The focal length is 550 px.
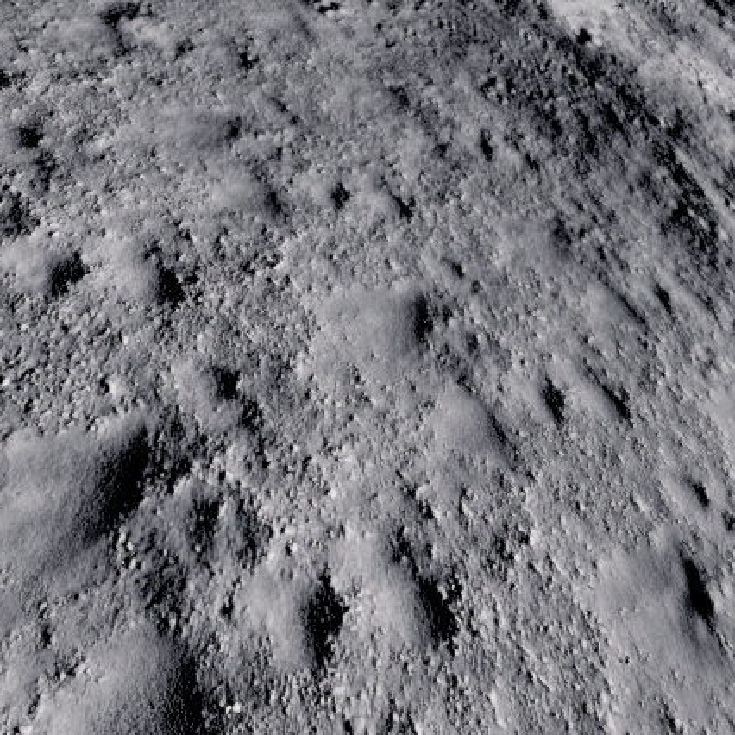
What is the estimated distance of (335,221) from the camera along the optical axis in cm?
767

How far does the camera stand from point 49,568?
3831mm

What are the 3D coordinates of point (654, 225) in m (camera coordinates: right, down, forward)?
(5.69, -2.88, 11.53)

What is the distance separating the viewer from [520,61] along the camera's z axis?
13950mm

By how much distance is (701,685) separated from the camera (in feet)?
18.1

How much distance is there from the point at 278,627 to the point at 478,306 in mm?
5001

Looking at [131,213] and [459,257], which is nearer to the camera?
[131,213]

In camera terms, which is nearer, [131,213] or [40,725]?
[40,725]

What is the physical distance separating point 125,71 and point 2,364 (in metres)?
5.63

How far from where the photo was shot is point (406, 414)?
6.04 m

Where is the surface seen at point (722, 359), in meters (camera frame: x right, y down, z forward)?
(5.56, -0.15, 9.32)

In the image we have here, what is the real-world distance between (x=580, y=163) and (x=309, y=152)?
6.51 m

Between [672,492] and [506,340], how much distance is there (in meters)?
2.60

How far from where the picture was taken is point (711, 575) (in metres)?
6.41

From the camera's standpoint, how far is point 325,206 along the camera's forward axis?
7.80 meters

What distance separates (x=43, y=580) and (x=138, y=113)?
6.37 metres

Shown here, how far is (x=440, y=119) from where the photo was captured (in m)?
10.7

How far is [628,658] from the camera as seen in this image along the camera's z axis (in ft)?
17.5

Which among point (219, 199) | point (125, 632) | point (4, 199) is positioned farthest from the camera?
point (219, 199)

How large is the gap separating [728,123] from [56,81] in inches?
708

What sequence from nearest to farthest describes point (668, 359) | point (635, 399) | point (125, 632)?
point (125, 632) → point (635, 399) → point (668, 359)

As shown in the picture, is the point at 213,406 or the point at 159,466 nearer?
the point at 159,466

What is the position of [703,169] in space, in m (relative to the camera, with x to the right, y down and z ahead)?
(8.14, -4.88, 14.14)
